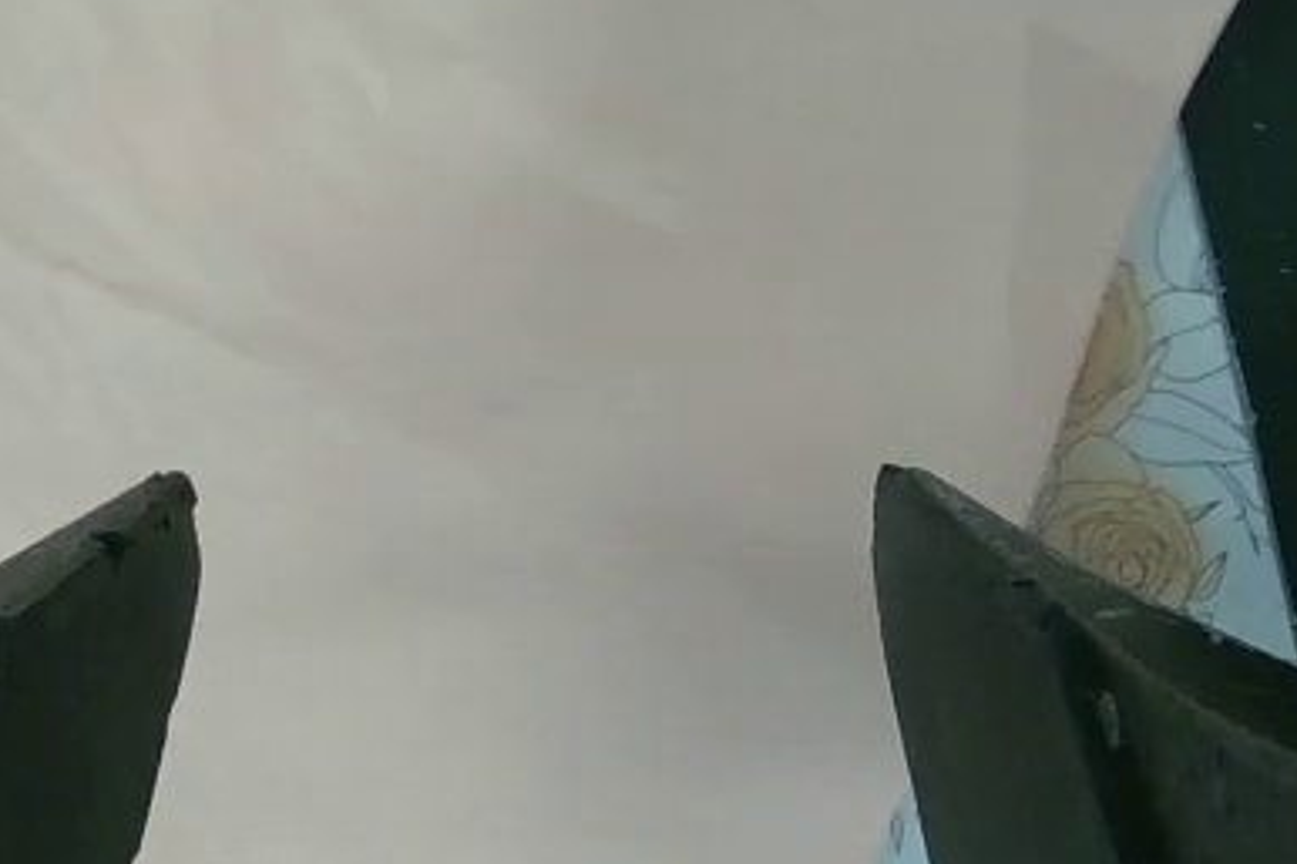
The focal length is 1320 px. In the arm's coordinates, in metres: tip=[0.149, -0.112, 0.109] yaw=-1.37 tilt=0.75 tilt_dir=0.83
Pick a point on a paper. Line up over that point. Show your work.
Paper: pixel (367, 31)
Spot straight below the gripper: (813, 305)
Gap right in the image ≈ -0.094 m
Gap up in the image ≈ 0.046 m
Image right, in the arm's axes = (cos(yaw), sin(yaw)) = (cos(-1.37), sin(-1.37)) = (0.199, -0.980)
Image up, in the arm's axes = (-sin(yaw), cos(yaw)) = (0.980, 0.199)
Move = gap right × image right + gap up × image up = -0.094 × (0.199, -0.980) + 0.046 × (0.980, 0.199) = (0.026, 0.101) m
Target = tip + move = (0.149, -0.112) + (0.026, 0.101) = (0.175, -0.011) m
Distance to move = √(0.026² + 0.101²) = 0.104 m
Lined up before the move (within 0.02 m)? 0.104 ≥ 0.02, so no
